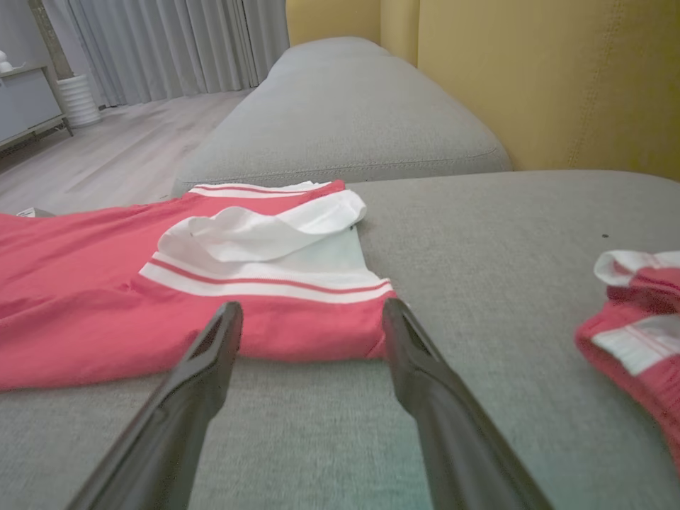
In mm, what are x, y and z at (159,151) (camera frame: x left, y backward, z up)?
(1012, -1903, 582)

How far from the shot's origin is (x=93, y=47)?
10.201ft

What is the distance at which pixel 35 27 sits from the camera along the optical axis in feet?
8.108

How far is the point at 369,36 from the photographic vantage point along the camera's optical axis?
2.411 m

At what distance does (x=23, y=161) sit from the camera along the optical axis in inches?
80.96

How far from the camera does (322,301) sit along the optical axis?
0.182 meters

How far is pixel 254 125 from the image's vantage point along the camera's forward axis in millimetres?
665

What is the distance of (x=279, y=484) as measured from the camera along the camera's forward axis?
0.418 feet

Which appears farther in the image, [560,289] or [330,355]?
[560,289]

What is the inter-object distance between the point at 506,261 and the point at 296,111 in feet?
1.860

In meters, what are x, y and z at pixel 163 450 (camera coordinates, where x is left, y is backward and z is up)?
(0.032, -0.057, -0.035)

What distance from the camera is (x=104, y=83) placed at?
3.281m

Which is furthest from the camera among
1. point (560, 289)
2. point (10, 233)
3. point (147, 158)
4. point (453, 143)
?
point (147, 158)

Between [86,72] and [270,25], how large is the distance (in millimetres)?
1781

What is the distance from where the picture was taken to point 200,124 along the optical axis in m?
2.326

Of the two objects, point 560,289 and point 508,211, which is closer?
point 560,289

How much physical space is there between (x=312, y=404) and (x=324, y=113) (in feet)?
1.974

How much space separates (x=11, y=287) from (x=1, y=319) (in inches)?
1.99

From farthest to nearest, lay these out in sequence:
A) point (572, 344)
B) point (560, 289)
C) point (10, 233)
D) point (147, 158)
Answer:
point (147, 158), point (10, 233), point (560, 289), point (572, 344)

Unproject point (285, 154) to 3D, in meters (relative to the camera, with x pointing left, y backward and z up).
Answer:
(0.087, -0.554, 0.157)

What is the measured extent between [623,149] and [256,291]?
1.691ft

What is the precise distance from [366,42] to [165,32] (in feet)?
7.342
